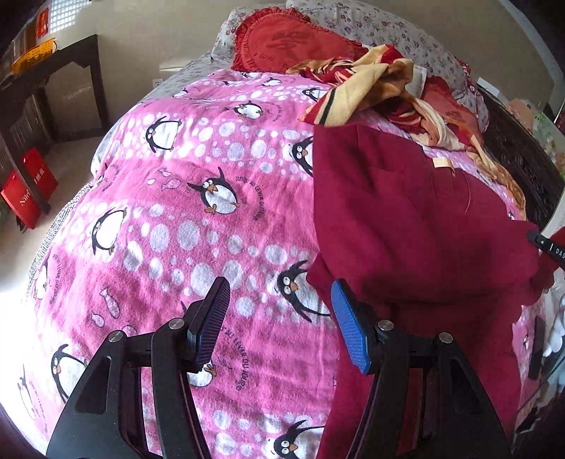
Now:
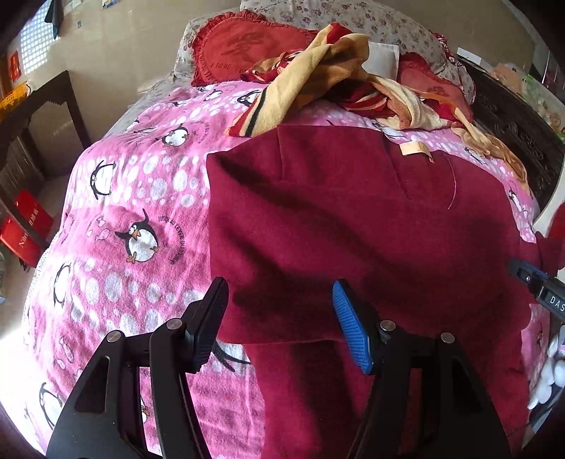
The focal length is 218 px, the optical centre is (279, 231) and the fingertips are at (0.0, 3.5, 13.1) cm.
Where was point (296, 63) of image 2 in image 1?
[362, 75]
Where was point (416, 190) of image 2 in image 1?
[443, 194]
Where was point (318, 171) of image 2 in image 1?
[384, 167]
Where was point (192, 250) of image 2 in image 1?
[272, 211]
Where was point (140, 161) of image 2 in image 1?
[212, 124]
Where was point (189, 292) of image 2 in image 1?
[271, 247]
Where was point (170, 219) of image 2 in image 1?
[249, 180]
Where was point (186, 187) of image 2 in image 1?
[264, 155]
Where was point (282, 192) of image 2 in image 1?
[363, 179]
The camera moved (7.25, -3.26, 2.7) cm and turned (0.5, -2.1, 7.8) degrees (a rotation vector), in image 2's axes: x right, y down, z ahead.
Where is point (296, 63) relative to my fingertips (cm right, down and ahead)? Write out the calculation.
Same point in image 1: (362, 75)
Lens distortion: too large to triangulate
Depth by eye ~ 19.7 cm
Right of the camera ~ 2.0 cm
Down from the camera ~ -19.5 cm
Offset = (right, down, depth) - fingertips = (2.0, -19.5, 19.7) - (0.0, 3.5, 13.1) = (2.0, -23.0, 6.6) cm
Between the fingers? no
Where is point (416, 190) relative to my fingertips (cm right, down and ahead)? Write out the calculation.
Same point in image 1: (443, 194)
Lens distortion: too large to triangulate
Depth by eye ~ 18.6 cm
Right of the camera ~ 13.8 cm
Down from the camera ~ -4.2 cm
Offset = (right, down, depth) - fingertips = (13.8, -4.2, 18.6) - (0.0, 3.5, 13.1) = (13.8, -7.7, 5.5) cm
Between the fingers? no
